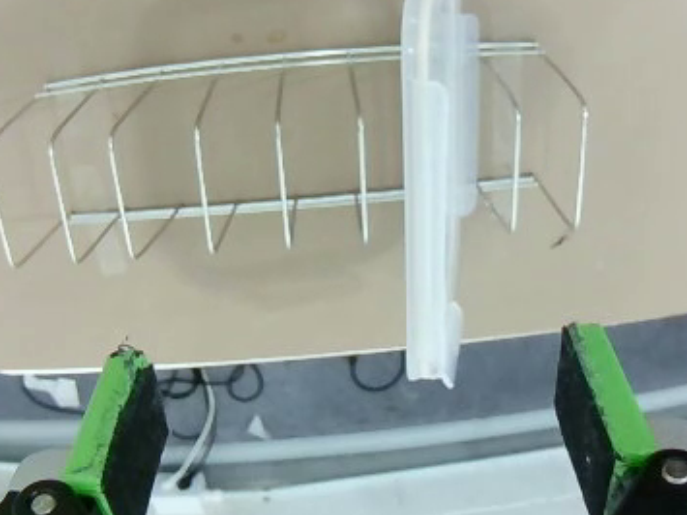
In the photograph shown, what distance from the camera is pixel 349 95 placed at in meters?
0.41

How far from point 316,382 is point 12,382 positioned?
0.78 m

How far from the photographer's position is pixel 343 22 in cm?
38.6

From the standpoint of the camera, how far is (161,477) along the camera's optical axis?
168.5cm

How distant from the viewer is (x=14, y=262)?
0.46 meters

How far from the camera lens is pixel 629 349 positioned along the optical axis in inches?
63.23

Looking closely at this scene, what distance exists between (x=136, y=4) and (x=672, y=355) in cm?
161.1

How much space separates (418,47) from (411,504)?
4.994ft

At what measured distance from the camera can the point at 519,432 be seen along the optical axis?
5.542 feet

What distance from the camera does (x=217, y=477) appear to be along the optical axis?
1.71 m

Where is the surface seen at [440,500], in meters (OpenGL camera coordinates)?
(0.225, -0.586, -1.612)

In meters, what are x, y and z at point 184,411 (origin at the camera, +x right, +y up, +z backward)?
(-0.389, -0.379, -1.670)

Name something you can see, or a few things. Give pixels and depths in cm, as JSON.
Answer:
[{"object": "rack", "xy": [279, 159], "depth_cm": 41.5}]

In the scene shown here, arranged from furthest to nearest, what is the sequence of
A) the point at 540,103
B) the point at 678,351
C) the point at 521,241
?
the point at 678,351 → the point at 521,241 → the point at 540,103

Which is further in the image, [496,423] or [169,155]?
[496,423]

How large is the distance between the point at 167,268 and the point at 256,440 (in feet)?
4.39

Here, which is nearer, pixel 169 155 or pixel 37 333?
pixel 169 155

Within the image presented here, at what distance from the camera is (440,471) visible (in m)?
1.69
